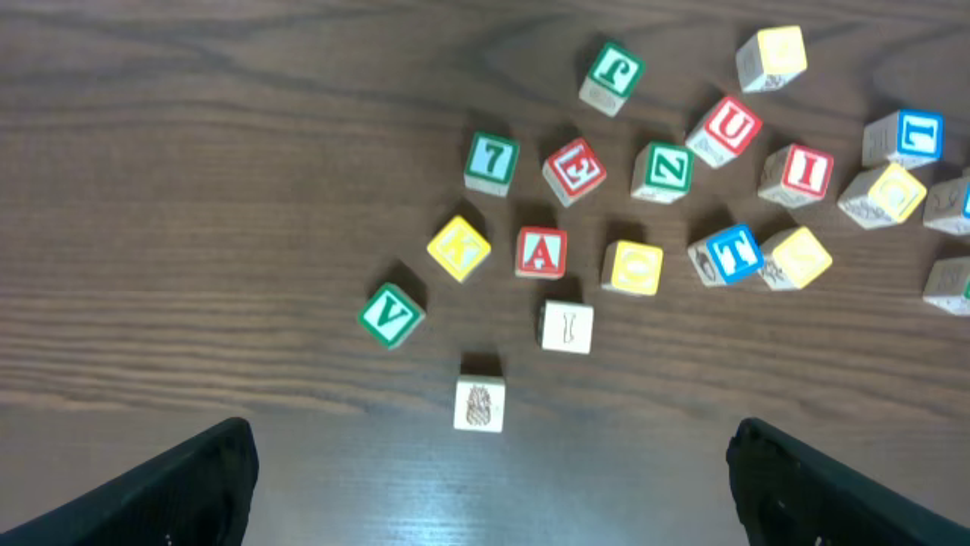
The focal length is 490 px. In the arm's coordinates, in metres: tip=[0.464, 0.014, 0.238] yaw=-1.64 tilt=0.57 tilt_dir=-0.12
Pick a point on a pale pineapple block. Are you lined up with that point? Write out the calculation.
Pale pineapple block: pixel (479, 392)
Going straight down, the gripper lands at: (474, 361)
Error right in the picture ≈ 0.003 m
Error up in the picture ≈ -0.016 m
Picture right, in the arm's axes = (cos(yaw), sin(yaw)) = (cos(-1.64), sin(-1.64)) = (-0.069, -0.998)
Picture up, in the arm's axes = (-sin(yaw), cos(yaw)) = (0.998, -0.069)
Move = error right × picture right + error up × picture up = 0.003 × (-0.069, -0.998) + (-0.016) × (0.998, -0.069) = (-0.016, -0.002) m
Target = tip + move = (0.464, 0.014) + (-0.016, -0.002) = (0.448, 0.012) m
Distance to move = √((-0.016)² + (-0.002)²) = 0.016 m
Lined up (within 0.02 m)? 0.016 < 0.02, so yes
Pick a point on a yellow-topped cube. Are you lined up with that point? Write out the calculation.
Yellow-topped cube: pixel (634, 260)
Going straight down, the gripper lands at: (474, 361)
Error right in the picture ≈ 0.100 m
Error up in the picture ≈ 0.067 m
Picture right, in the arm's axes = (cos(yaw), sin(yaw)) = (cos(-1.64), sin(-1.64)) = (-0.069, -0.998)
Picture up, in the arm's axes = (-sin(yaw), cos(yaw)) = (0.998, -0.069)
Move = error right × picture right + error up × picture up = 0.100 × (-0.069, -0.998) + 0.067 × (0.998, -0.069) = (0.060, -0.104) m
Target = tip + move = (0.464, 0.014) + (0.060, -0.104) = (0.524, -0.090) m
Distance to move = √(0.060² + (-0.104)²) = 0.120 m
Lined up (within 0.02 m)? 0.120 ≥ 0.02, so no
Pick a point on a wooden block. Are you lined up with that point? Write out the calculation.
Wooden block: pixel (459, 247)
Going straight down, the gripper lands at: (474, 361)
Error right in the picture ≈ -0.011 m
Error up in the picture ≈ 0.073 m
Picture right, in the arm's axes = (cos(yaw), sin(yaw)) = (cos(-1.64), sin(-1.64)) = (-0.069, -0.998)
Picture up, in the arm's axes = (-sin(yaw), cos(yaw)) = (0.998, -0.069)
Move = error right × picture right + error up × picture up = -0.011 × (-0.069, -0.998) + 0.073 × (0.998, -0.069) = (0.074, 0.006) m
Target = tip + move = (0.464, 0.014) + (0.074, 0.006) = (0.538, 0.020) m
Distance to move = √(0.074² + 0.006²) = 0.074 m
Lined up (within 0.02 m)? 0.074 ≥ 0.02, so no
